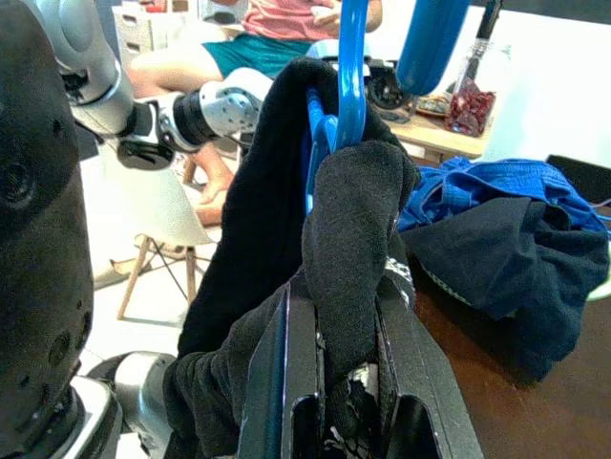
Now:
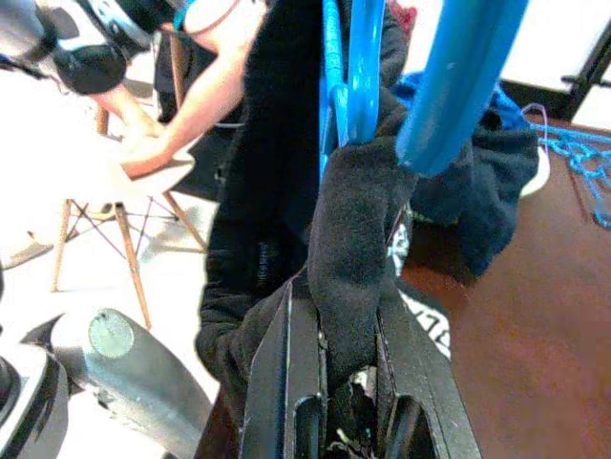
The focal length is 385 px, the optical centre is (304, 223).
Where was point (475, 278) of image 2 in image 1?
[531, 383]
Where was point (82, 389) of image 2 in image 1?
[131, 431]
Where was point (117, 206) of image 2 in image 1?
[189, 249]
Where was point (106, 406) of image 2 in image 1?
[148, 452]
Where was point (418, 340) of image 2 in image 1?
on the gripper
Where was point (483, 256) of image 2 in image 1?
[542, 361]
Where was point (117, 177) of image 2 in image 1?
[192, 222]
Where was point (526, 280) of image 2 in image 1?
[593, 394]
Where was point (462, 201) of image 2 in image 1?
[520, 300]
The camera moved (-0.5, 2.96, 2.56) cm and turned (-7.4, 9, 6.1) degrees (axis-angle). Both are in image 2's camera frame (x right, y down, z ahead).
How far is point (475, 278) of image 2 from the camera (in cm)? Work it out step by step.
Same point in image 1: (531, 383)
Lens distortion: small
Without the rotation = (531, 383) rotated by (7.4, -9, -6.1) degrees = (460, 299)
Parallax in y = 299 - 278 = 21 px
Pixels from centre = 299 - 223 = 76 px
Depth = (focal length * move down - pixels from centre * move ahead) / parallax = (385 * 2.96 - 76 * 2.56) / 21 = (1139.6 - 194.56) / 21 = 945.04 / 21 = 45.0 cm
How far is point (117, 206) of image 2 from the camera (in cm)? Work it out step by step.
Same point in image 1: (189, 249)
Lens distortion: small
Without the rotation = (189, 249) rotated by (7.4, -9, -6.1) degrees = (121, 215)
Parallax in y = 215 - 206 = 9 px, too small to triangulate
Estimated depth ≈ 110.1 cm
